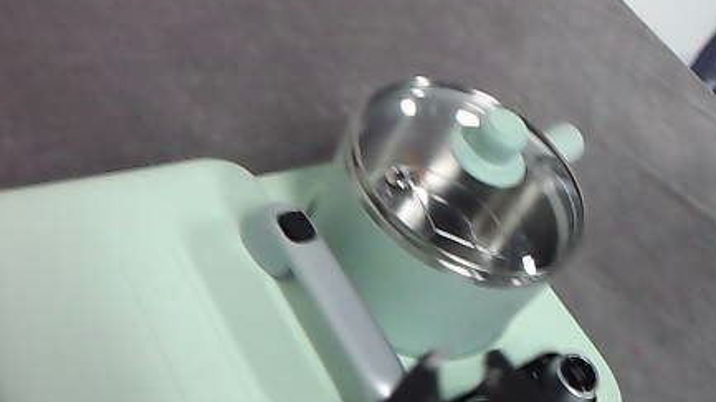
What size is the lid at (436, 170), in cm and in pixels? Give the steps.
Actual span ≈ 15.5 cm
Edges: (350, 138), (580, 225)
Apparent span = sqrt((580 - 350)^2 + (225 - 138)^2) = 246 px
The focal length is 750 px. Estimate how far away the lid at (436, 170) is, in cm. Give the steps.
Distance = focal length * actual span / apparent span = 750 * 15.5 / 246 = 47.3 cm
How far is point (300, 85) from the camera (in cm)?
65.6
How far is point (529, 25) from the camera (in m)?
0.918
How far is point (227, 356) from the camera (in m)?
0.369
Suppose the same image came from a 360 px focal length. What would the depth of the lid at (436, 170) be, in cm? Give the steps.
Distance = focal length * actual span / apparent span = 360 * 15.5 / 246 = 22.7 cm
